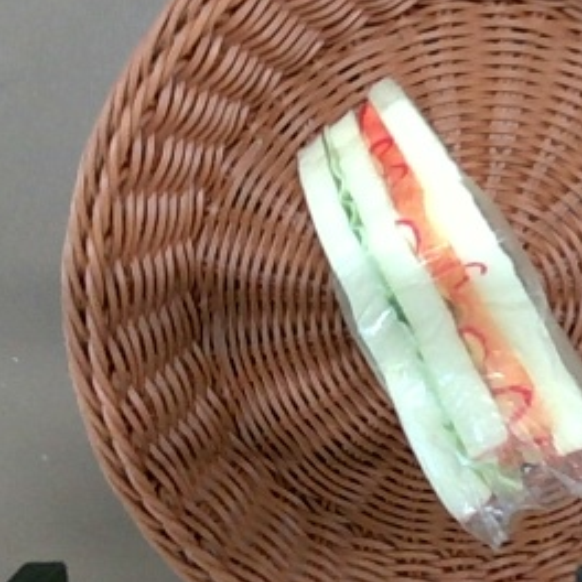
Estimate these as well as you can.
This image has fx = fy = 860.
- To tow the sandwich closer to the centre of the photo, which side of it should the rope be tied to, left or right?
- Left.
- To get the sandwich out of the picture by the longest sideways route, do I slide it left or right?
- Left.
